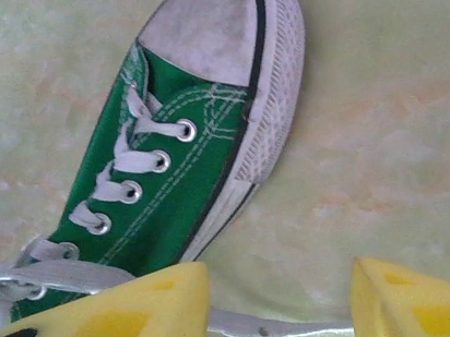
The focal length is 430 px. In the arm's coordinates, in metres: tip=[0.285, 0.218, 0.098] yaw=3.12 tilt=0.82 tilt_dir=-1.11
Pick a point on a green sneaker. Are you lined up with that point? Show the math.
Green sneaker: pixel (194, 123)
Going straight down, the gripper lands at: (377, 258)
Gap right in the picture ≈ -0.059 m
Gap up in the picture ≈ 0.054 m
Picture right, in the arm's axes = (cos(yaw), sin(yaw)) = (cos(3.12), sin(3.12)) = (-1.000, 0.022)
Picture up, in the arm's axes = (-sin(yaw), cos(yaw)) = (-0.022, -1.000)
Move = gap right × picture right + gap up × picture up = -0.059 × (-1.000, 0.022) + 0.054 × (-0.022, -1.000) = (0.058, -0.055) m
Target = tip + move = (0.285, 0.218) + (0.058, -0.055) = (0.343, 0.163) m
Distance to move = √(0.058² + (-0.055)²) = 0.080 m
Lined up (within 0.02 m)? 0.080 ≥ 0.02, so no
